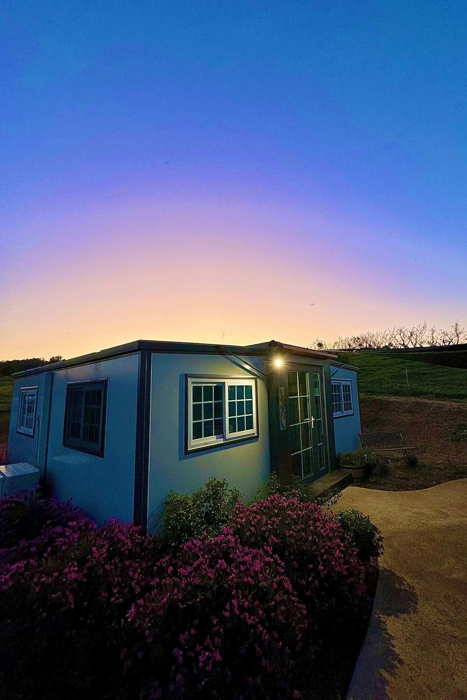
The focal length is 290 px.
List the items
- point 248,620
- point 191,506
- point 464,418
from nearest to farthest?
point 248,620 → point 191,506 → point 464,418

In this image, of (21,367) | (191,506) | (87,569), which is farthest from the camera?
(21,367)

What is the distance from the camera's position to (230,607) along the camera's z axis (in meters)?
2.53

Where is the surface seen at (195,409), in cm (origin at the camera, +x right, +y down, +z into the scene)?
(-66, 105, 511)

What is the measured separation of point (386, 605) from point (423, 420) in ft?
46.7

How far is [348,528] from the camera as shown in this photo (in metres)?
4.19

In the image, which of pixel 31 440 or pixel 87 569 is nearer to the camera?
pixel 87 569

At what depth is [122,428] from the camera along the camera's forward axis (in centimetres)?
466

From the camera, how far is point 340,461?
8312 mm

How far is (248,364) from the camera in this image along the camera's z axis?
607cm

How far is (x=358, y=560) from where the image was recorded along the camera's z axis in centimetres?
362

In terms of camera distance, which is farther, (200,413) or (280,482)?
(280,482)

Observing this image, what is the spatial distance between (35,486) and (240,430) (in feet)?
16.4

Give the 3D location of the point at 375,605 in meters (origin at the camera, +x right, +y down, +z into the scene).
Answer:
(1.67, 3.00, 3.43)

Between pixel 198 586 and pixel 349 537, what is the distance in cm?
231

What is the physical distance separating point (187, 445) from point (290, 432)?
2.86 metres

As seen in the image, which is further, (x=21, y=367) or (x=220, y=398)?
(x=21, y=367)

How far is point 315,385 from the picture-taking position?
8.18m

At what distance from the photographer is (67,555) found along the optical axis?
10.5 feet

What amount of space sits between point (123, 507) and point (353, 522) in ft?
11.3

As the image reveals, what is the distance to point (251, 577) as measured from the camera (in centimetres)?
285

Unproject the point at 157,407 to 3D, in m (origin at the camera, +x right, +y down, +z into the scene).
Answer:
(-1.19, 0.90, 4.55)

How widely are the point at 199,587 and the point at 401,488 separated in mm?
6688
